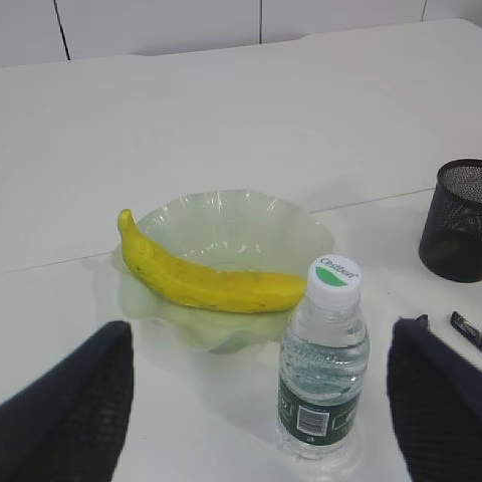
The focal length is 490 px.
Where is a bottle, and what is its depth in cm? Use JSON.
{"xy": [322, 373], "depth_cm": 31.8}
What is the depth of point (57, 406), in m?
0.081
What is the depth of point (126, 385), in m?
0.114
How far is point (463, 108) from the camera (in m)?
0.854
